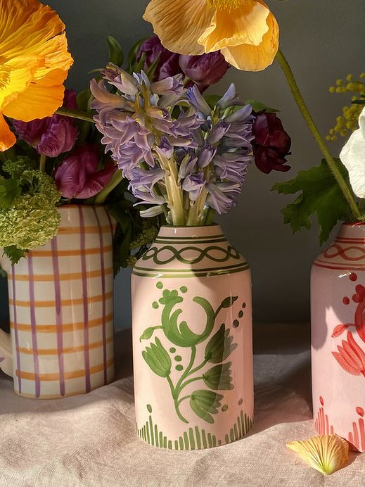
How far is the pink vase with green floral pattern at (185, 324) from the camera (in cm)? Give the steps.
Opposite edges: (189, 227), (193, 449)
Real size ≈ 22.5 cm
Size in pixels = √((193 − 189)² + (449 − 227)²) = 222 px
Focal length ≈ 580 px
Distance = focal length × real size ÷ size in pixels = 580 × 22.5 ÷ 222 = 58.8 cm
